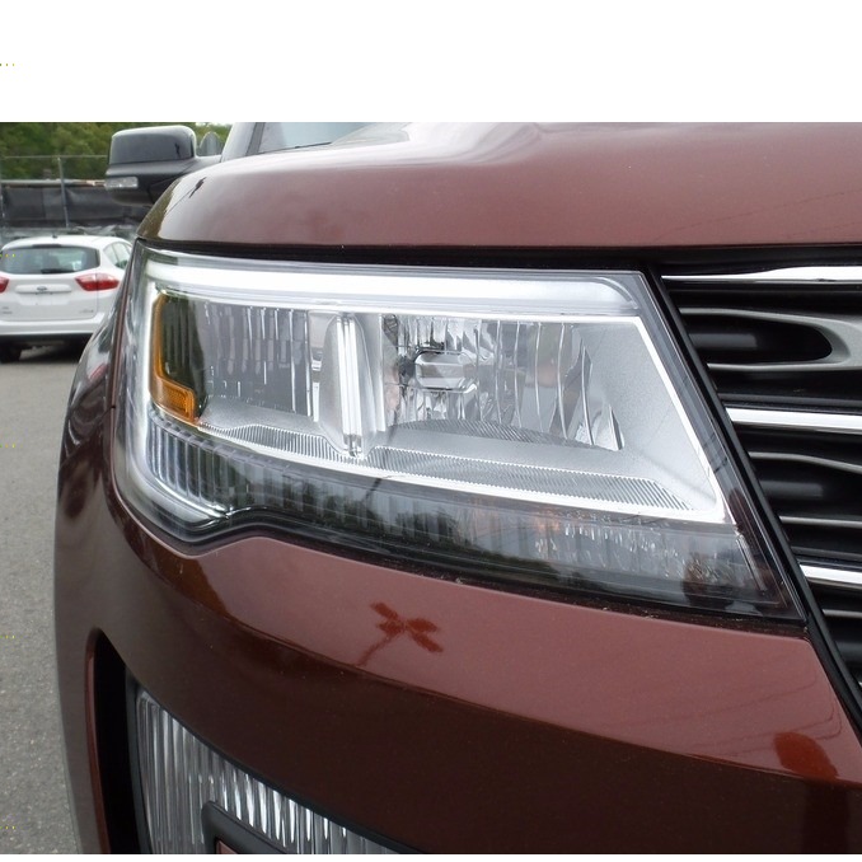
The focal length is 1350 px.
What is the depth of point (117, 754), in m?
1.241
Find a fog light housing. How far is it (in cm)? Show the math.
Position in the image: (224, 796)
Edge pixels: (137, 759), (393, 853)
Size in the image = √((393 - 137)² + (853 - 759)²) = 273 px
Real size ≈ 23.0 cm
Depth = focal length × real size / size in the image = 1350 × 23.0 / 273 = 113.7 cm
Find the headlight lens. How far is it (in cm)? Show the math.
Position in the image: (434, 422)
Edge pixels: (126, 355), (740, 495)
Size in the image = √((740 - 126)² + (495 - 355)²) = 630 px
Real size ≈ 49.5 cm
Depth = focal length × real size / size in the image = 1350 × 49.5 / 630 = 106.1 cm
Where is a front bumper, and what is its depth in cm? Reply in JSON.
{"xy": [446, 703], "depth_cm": 98.4}
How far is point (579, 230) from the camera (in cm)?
100.4
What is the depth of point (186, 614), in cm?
109.2
